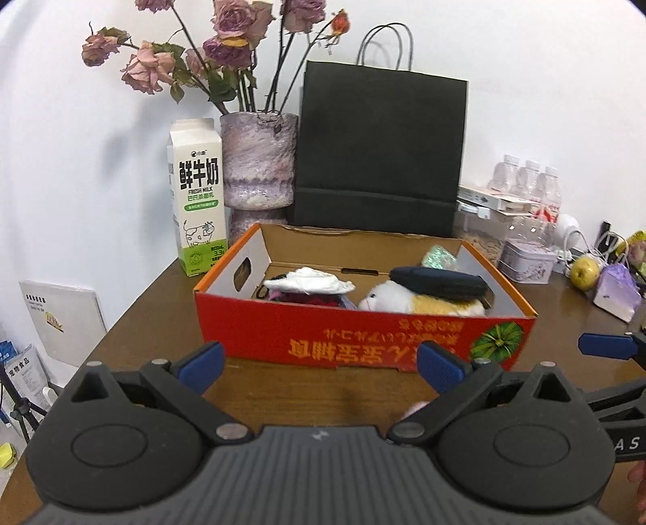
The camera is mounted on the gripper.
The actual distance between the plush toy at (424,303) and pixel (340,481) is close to 0.257 meters.
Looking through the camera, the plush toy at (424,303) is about 0.282 meters away.
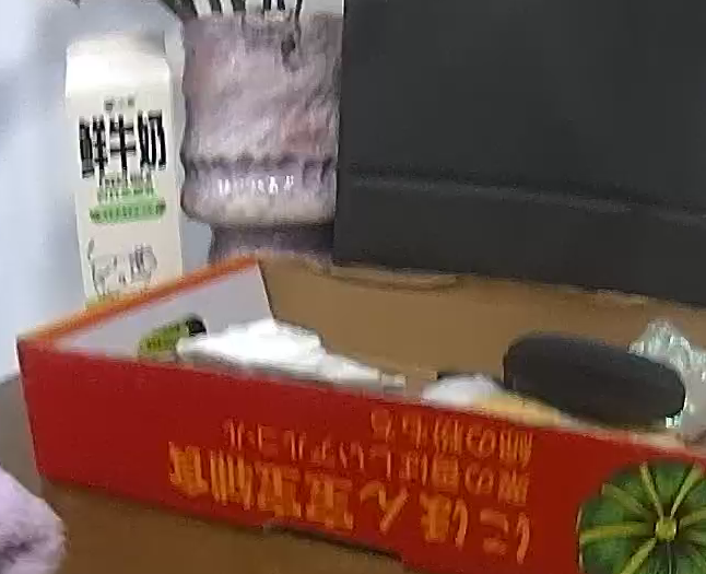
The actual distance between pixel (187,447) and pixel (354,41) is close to 0.307 meters.
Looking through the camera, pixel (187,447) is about 0.325 meters away.
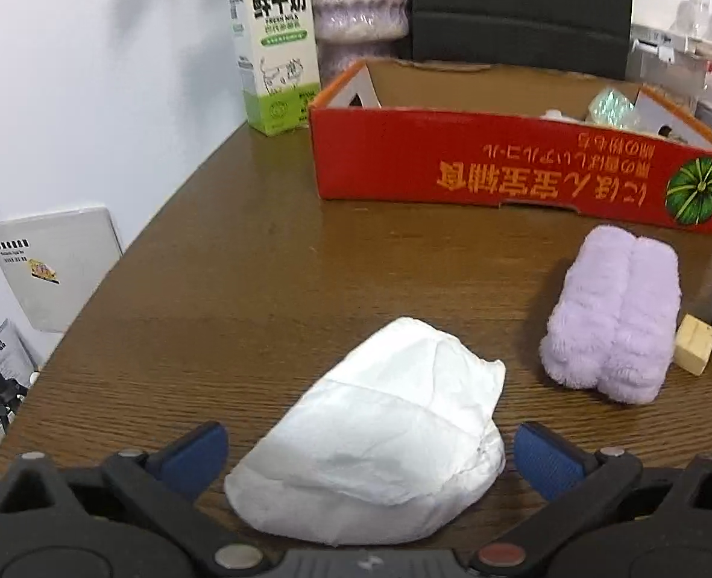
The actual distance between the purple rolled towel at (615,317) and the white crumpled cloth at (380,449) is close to 0.104 meters.
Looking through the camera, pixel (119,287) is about 0.264 meters away.
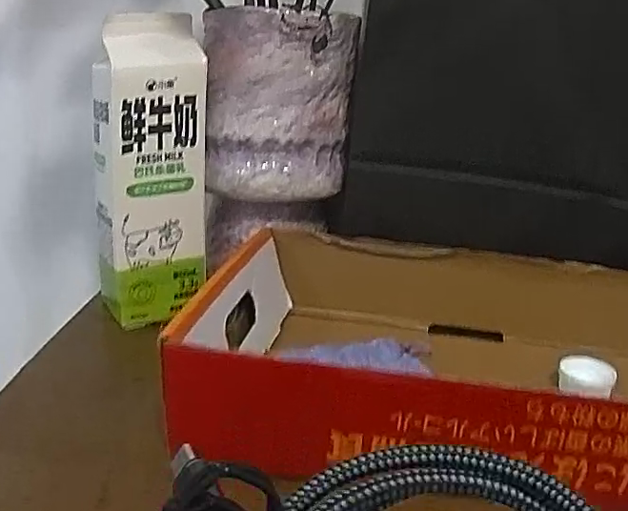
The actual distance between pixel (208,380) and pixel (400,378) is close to 0.094 meters.
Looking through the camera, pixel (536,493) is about 0.147 meters away.
